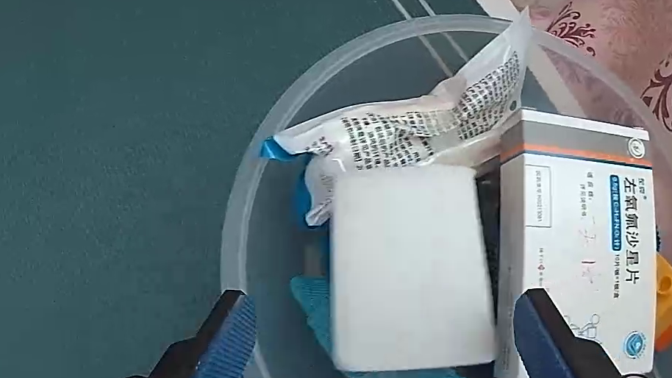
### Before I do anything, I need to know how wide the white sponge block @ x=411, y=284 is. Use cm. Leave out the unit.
4.4

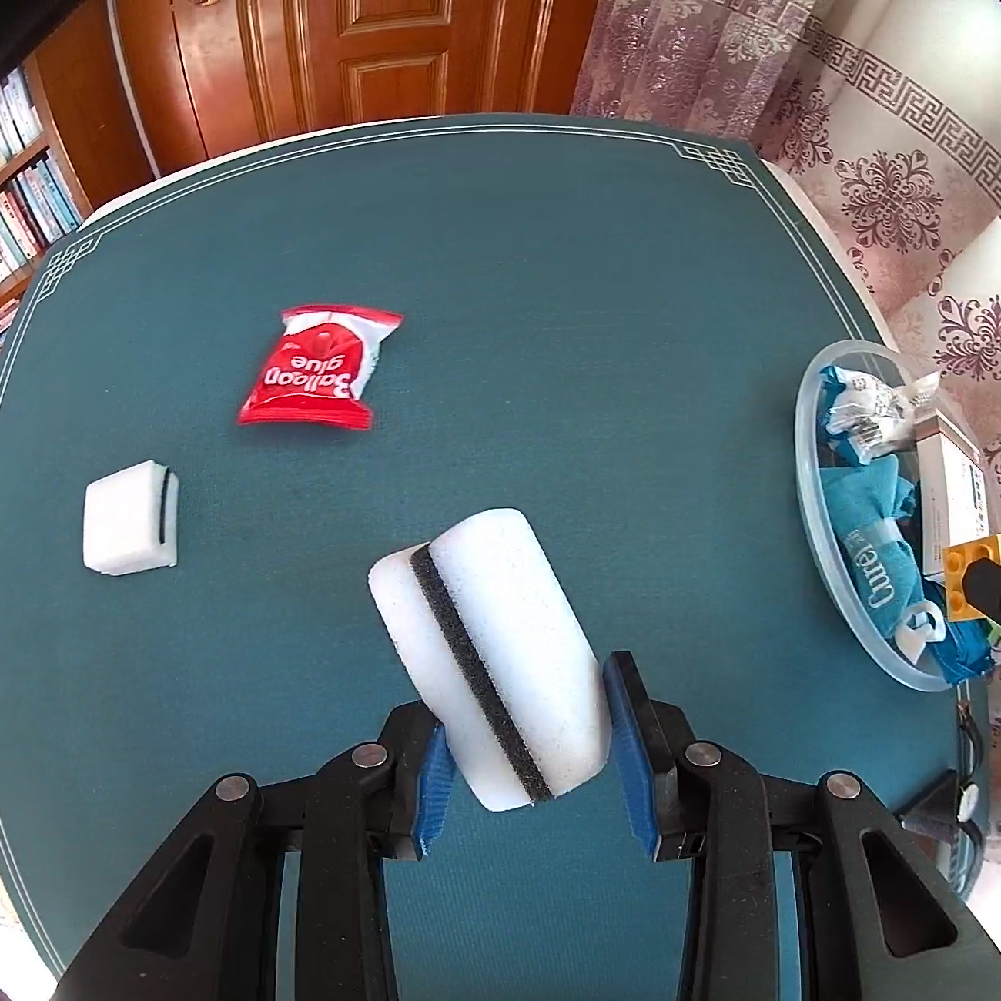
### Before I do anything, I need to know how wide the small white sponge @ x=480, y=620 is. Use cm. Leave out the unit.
3.9

